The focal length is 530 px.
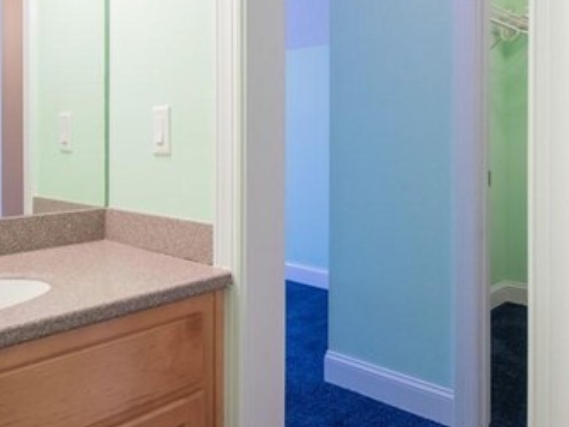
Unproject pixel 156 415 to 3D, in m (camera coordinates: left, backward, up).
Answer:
(0.24, -1.07, -0.38)

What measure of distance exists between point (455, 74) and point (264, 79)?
1.08 m

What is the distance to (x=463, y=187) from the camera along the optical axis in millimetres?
1992

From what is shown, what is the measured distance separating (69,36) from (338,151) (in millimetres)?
1303

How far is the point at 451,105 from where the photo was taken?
201 centimetres

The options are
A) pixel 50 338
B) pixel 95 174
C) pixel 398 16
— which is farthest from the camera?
pixel 398 16

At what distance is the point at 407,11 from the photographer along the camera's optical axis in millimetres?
2080

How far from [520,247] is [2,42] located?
3452 mm

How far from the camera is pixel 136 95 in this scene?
1.37m

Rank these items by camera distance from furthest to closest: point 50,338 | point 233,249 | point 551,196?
point 233,249
point 50,338
point 551,196

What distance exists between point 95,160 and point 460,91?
1.31 metres

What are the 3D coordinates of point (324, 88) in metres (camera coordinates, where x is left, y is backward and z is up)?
(-0.30, -3.87, 0.94)

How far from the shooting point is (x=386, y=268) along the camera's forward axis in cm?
231

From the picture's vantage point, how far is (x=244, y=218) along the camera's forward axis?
113 centimetres

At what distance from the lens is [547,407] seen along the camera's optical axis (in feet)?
1.96

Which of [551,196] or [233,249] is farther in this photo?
[233,249]

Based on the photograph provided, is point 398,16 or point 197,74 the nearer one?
point 197,74

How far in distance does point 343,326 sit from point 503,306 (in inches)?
65.9

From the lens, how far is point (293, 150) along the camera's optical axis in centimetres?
416

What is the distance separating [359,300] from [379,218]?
39 cm

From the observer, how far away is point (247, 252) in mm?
1151

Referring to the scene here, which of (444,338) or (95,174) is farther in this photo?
(444,338)

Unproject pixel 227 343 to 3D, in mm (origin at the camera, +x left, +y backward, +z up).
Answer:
(123, -1187, -273)
